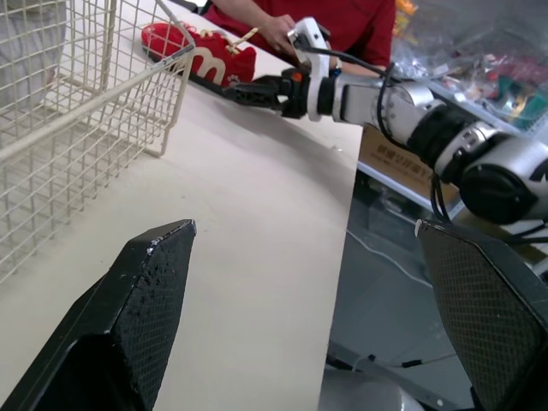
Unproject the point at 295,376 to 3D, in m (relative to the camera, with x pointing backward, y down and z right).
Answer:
(-0.208, 0.107, 0.013)

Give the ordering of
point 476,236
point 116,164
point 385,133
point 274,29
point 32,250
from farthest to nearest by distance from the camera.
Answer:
1. point 274,29
2. point 385,133
3. point 116,164
4. point 32,250
5. point 476,236

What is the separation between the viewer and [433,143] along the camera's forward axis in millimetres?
348

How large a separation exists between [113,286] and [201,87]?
411 millimetres

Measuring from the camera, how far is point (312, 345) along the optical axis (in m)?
0.23

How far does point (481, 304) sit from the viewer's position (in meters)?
0.07

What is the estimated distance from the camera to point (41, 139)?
0.448ft

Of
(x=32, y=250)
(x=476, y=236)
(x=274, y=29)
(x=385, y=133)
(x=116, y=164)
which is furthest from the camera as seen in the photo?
(x=274, y=29)

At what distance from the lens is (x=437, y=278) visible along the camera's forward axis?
88 millimetres

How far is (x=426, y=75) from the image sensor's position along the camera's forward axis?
54.71 inches

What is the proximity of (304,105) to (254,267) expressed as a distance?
0.792 ft

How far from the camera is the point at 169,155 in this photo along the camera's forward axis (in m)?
0.31

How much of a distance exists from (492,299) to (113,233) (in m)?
0.22

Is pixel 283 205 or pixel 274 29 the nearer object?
pixel 283 205

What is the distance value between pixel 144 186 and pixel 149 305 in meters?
0.22

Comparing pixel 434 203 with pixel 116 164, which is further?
pixel 434 203

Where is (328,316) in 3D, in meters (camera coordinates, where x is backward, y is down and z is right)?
(-0.253, 0.085, 0.040)

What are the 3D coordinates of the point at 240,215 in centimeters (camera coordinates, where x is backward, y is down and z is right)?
(-29.3, 1.0, -3.0)

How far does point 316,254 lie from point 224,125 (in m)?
0.19

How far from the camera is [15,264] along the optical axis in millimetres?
187

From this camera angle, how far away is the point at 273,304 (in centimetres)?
24.0

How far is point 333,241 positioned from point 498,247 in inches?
9.81

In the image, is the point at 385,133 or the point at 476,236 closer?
the point at 476,236
